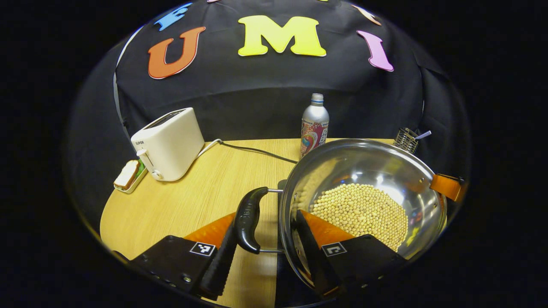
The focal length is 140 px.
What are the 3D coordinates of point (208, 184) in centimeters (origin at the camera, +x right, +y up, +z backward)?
(-15.3, -7.3, -29.2)

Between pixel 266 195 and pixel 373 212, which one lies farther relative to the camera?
pixel 266 195

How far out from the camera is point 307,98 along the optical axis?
0.461 metres

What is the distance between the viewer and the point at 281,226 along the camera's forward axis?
0.106m

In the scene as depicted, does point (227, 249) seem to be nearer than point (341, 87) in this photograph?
Yes

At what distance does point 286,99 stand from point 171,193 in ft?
1.666

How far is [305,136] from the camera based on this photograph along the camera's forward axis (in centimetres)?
29.7

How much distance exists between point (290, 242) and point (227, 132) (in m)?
0.540

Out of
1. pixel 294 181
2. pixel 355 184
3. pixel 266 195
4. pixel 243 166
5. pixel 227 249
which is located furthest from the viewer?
pixel 243 166

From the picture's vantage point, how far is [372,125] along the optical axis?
49.2 centimetres

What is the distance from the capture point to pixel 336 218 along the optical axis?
16.1 cm

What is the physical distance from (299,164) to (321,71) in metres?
0.472

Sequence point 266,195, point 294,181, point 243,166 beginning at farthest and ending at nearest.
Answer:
point 243,166 → point 266,195 → point 294,181

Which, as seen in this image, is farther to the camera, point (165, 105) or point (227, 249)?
point (165, 105)

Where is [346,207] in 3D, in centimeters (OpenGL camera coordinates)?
(11.1, -8.8, -17.4)

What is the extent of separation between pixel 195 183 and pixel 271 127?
1.209ft

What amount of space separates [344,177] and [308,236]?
160 millimetres

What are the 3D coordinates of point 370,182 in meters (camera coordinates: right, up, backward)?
(0.182, -0.053, -0.205)

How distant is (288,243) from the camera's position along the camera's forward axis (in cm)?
9.2

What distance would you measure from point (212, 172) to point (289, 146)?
24.4 centimetres

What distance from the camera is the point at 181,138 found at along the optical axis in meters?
0.308

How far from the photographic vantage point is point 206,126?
20.86 inches

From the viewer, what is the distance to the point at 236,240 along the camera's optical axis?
10.0 centimetres
